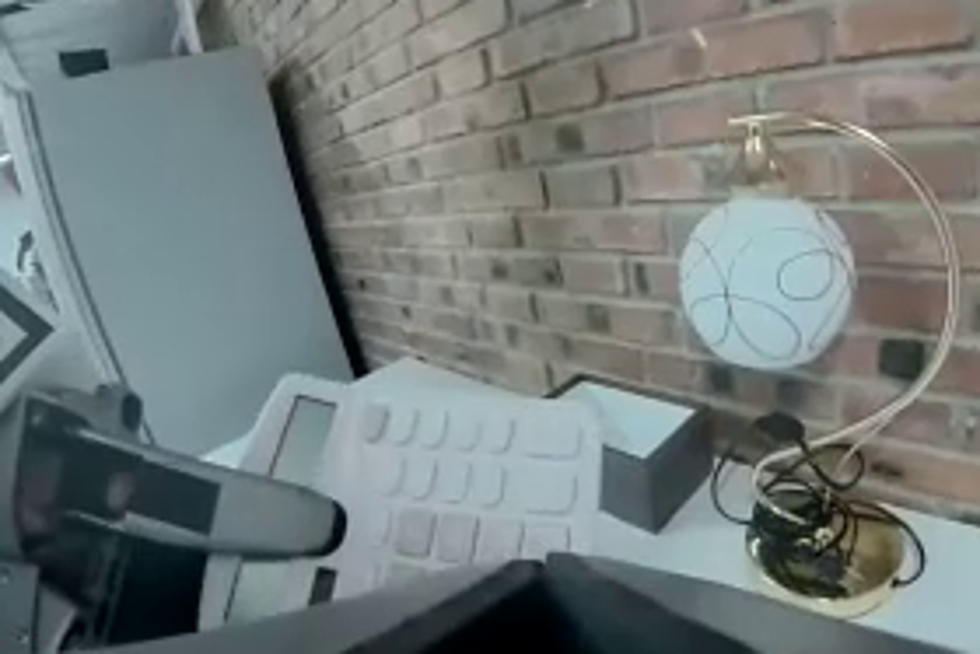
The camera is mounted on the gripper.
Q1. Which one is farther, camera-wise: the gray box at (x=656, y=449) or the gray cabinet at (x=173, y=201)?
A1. the gray cabinet

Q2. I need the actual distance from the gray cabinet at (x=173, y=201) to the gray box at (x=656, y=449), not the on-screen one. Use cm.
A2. 103.1 cm

